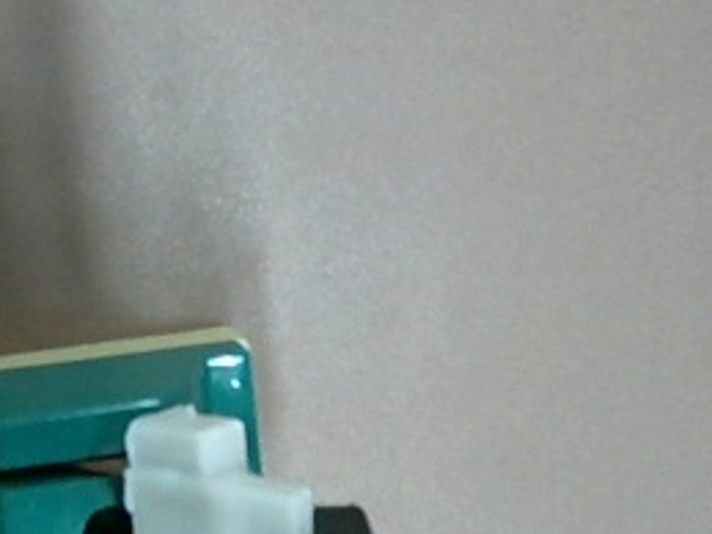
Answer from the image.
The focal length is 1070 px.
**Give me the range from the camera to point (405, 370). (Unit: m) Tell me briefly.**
I'd estimate 0.227m.

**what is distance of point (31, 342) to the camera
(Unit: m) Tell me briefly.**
Looks like 0.203m.

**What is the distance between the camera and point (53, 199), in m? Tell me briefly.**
Close to 0.201m.

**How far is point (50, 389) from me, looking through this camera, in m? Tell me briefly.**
Around 0.174m.

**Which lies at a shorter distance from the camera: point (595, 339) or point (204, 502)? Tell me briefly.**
The nearer one is point (204, 502).

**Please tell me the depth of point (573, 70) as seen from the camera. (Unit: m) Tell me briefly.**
I'd estimate 0.229m.

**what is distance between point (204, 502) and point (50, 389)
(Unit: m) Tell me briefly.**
Estimated: 0.037m.

